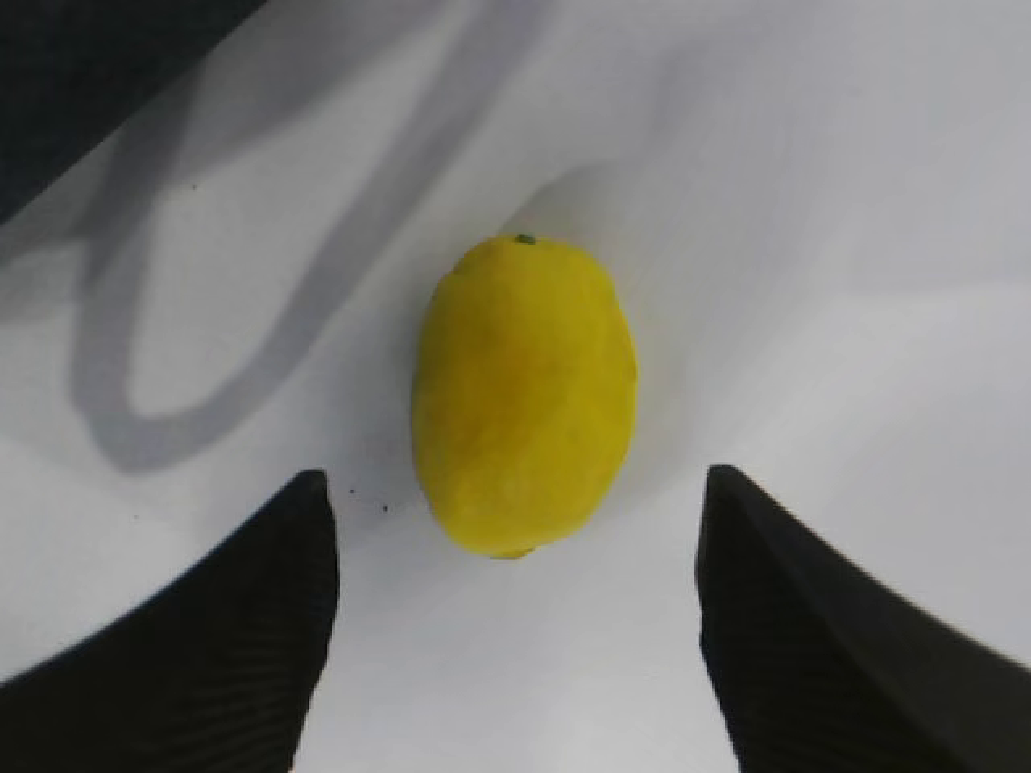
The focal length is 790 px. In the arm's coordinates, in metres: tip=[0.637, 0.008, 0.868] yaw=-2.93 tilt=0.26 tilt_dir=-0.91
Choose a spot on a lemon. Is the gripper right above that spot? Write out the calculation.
Lemon: at (524, 395)
Where the gripper would land: (531, 440)
Offset right in the picture ≈ -0.001 m
Offset up in the picture ≈ 0.009 m
Picture right, in the arm's axes = (cos(yaw), sin(yaw)) = (cos(-2.93), sin(-2.93)) = (-0.978, -0.210)
Picture up, in the arm's axes = (-sin(yaw), cos(yaw)) = (0.210, -0.978)
Move = offset right · picture right + offset up · picture up = -0.001 · (-0.978, -0.210) + 0.009 · (0.210, -0.978) = (0.003, -0.009) m
Goal = tip + move = (0.637, 0.008) + (0.003, -0.009) = (0.640, -0.001) m
Length of the move = √(0.003² + (-0.009)²) = 0.009 m
Lined up (within 0.02 m)? 0.009 < 0.02, so yes
